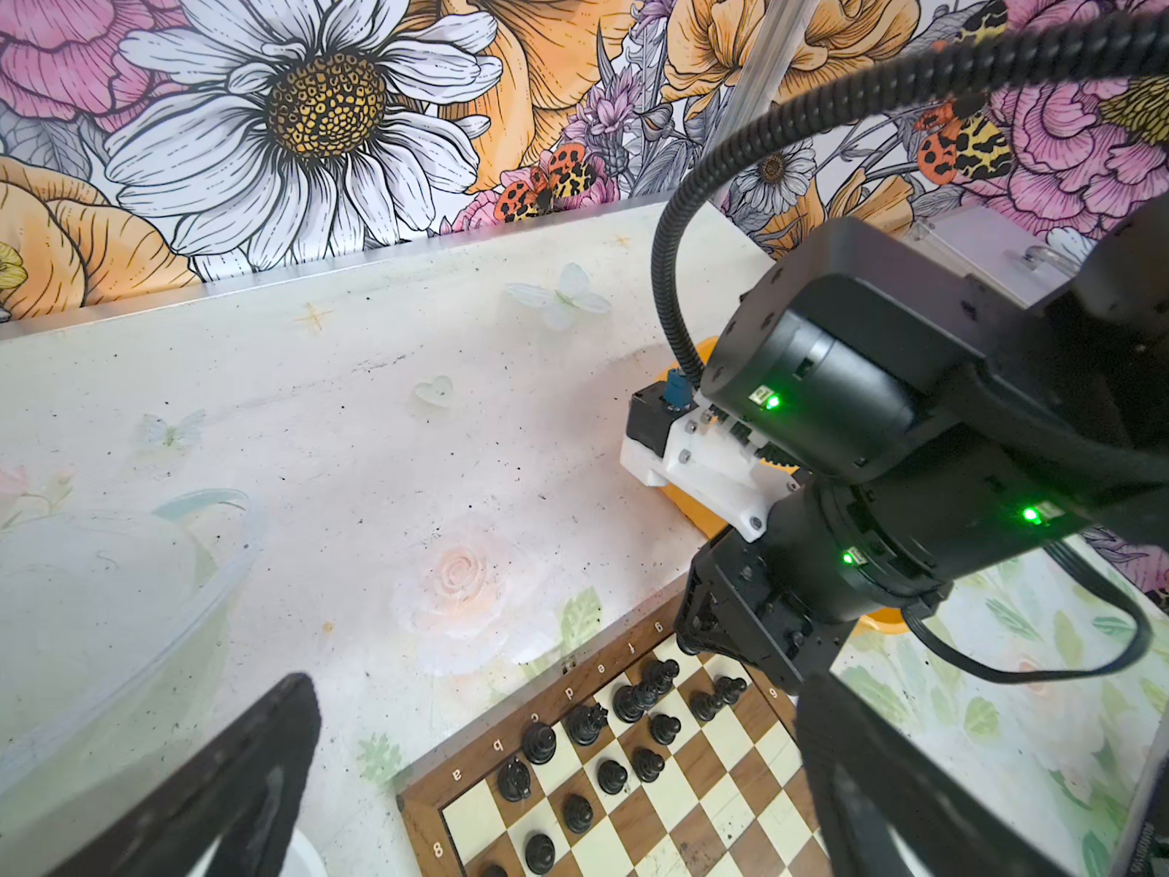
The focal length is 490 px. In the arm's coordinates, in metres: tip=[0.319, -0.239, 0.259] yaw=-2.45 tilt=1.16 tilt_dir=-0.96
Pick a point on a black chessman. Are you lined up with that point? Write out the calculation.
Black chessman: at (585, 723)
Spot straight below the gripper: (474, 802)
Offset right in the picture ≈ 0.060 m
Offset up in the picture ≈ 0.035 m
Picture right, in the arm's axes = (cos(yaw), sin(yaw)) = (cos(-2.45), sin(-2.45)) = (-0.770, -0.638)
Picture up, in the arm's axes = (-sin(yaw), cos(yaw)) = (0.638, -0.770)
Move = offset right · picture right + offset up · picture up = 0.060 · (-0.770, -0.638) + 0.035 · (0.638, -0.770) = (-0.024, -0.065) m
New position = tip + move = (0.319, -0.239) + (-0.024, -0.065) = (0.295, -0.304) m
Length of the move = √((-0.024)² + (-0.065)²) = 0.069 m
Lined up (within 0.02 m)? 0.069 ≥ 0.02, so no
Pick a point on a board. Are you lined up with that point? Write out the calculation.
Board: at (721, 817)
Spot straight below the gripper: (474, 802)
Offset right in the picture ≈ 0.145 m
Offset up in the picture ≈ -0.007 m
Picture right, in the arm's axes = (cos(yaw), sin(yaw)) = (cos(-2.45), sin(-2.45)) = (-0.770, -0.638)
Picture up, in the arm's axes = (-sin(yaw), cos(yaw)) = (0.638, -0.770)
Move = offset right · picture right + offset up · picture up = 0.145 · (-0.770, -0.638) + (-0.007) · (0.638, -0.770) = (-0.116, -0.087) m
New position = tip + move = (0.319, -0.239) + (-0.116, -0.087) = (0.203, -0.326) m
Length of the move = √((-0.116)² + (-0.087)²) = 0.145 m
Lined up (within 0.02 m)? 0.145 ≥ 0.02, so no
